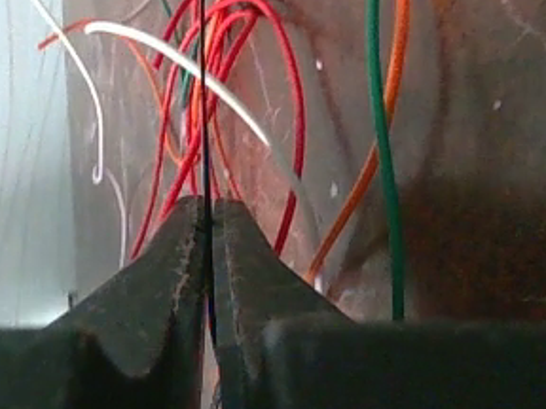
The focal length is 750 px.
Report the depth value at the surface at (x=251, y=82). A rough figure will do.
It's roughly 7 inches from the lens.

what's the real distance the surface at (x=253, y=6) to the surface at (x=16, y=209)
A rough figure will do.
They're about 23 inches apart.

Is the surface at (x=510, y=256) or is the surface at (x=253, y=6) the farther one from the camera?
The surface at (x=253, y=6) is farther.

What is the true 3D distance from the surface at (x=95, y=78) to the surface at (x=510, y=256)? A rough figure will do.
Close to 15 inches.

How far does the surface at (x=19, y=67) lie from the point of view of this shot? A rough figure will do.
Roughly 26 inches from the viewpoint.

For the log: distance between the surface at (x=6, y=17) and the surface at (x=251, y=82)? A rough figure will do.
It comes to 21 inches.

The surface at (x=16, y=209) and the surface at (x=95, y=78): which is further from the camera?
That would be the surface at (x=16, y=209).

I want to know how far the surface at (x=6, y=17) is from the camera. A rough figure will do.
The camera is 25 inches from the surface at (x=6, y=17).

